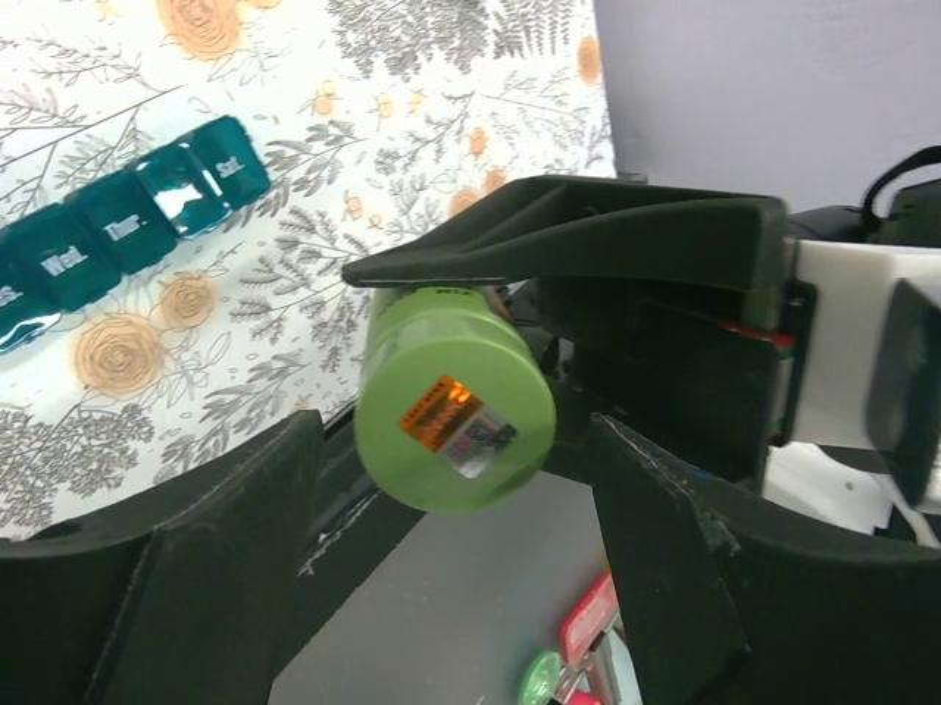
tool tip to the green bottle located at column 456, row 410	11 millimeters
